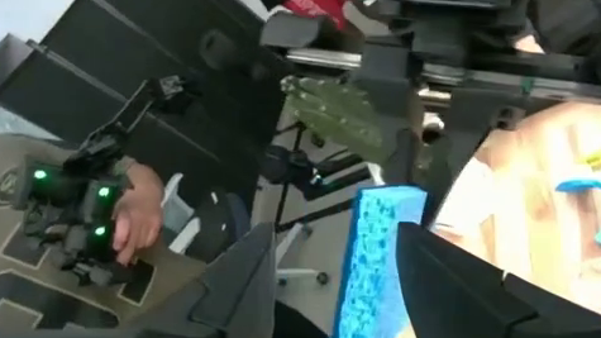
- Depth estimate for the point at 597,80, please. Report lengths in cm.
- about 16.5 cm
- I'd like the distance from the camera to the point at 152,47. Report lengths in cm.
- about 284.6 cm
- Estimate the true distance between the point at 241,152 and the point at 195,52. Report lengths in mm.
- about 826 mm
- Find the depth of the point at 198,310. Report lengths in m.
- about 0.062 m
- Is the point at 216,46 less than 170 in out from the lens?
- yes
